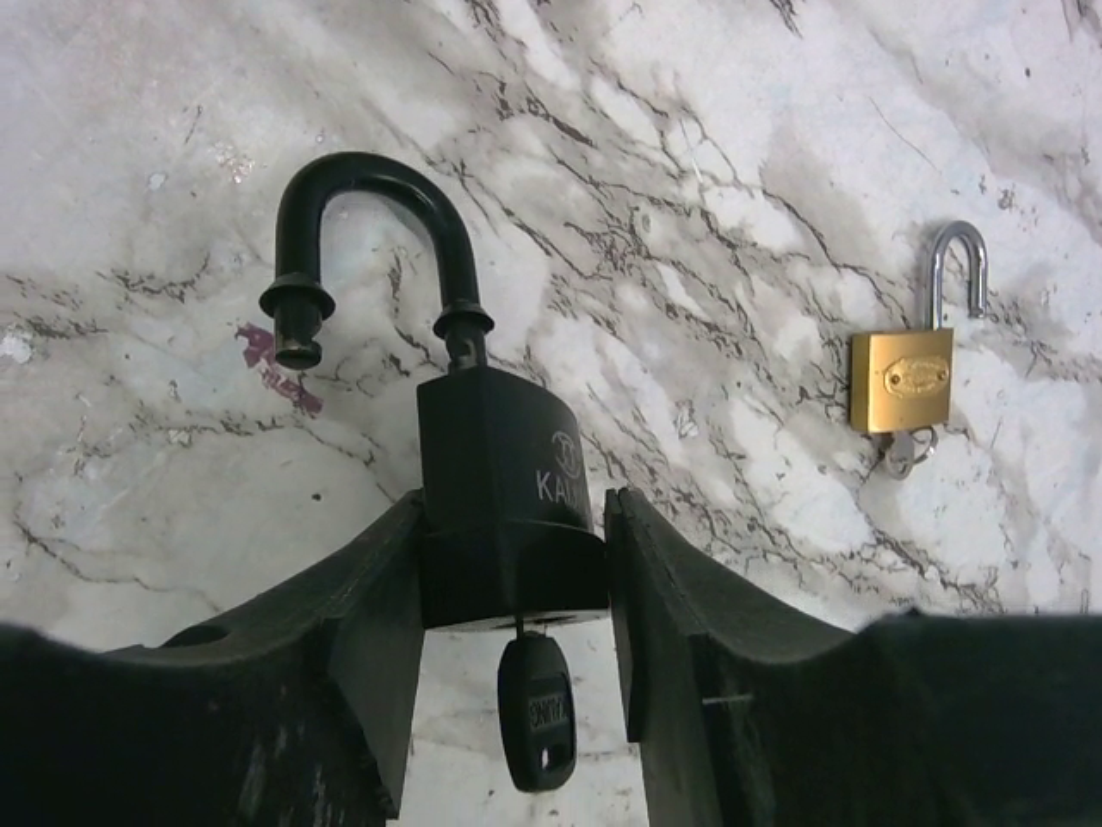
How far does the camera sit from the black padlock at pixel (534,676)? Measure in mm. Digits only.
120
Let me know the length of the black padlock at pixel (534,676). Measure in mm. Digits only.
27
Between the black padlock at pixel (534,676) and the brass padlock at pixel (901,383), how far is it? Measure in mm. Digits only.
154
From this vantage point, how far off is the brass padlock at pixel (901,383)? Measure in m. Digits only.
0.210
